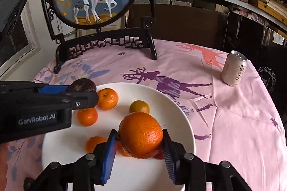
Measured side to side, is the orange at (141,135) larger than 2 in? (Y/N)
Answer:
N
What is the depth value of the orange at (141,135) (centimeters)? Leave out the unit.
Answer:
9.8
